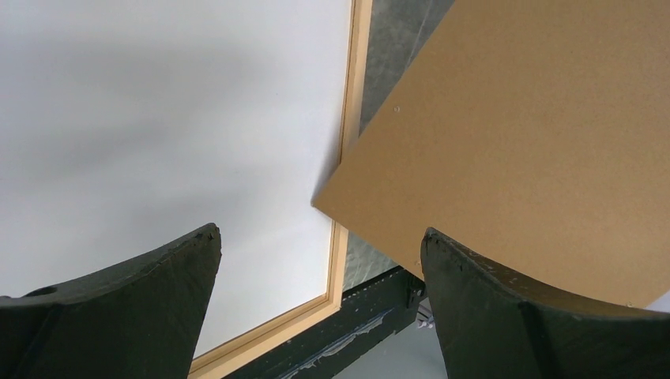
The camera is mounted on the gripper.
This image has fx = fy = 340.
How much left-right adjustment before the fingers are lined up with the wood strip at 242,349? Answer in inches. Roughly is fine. 3 inches left
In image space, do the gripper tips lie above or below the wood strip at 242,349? above
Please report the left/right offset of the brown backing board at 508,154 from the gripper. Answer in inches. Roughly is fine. 5 inches right
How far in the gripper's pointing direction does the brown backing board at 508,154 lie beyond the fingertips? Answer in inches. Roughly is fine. 4 inches
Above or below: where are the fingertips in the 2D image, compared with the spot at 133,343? above
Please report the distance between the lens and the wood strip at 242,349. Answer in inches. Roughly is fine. 12 inches
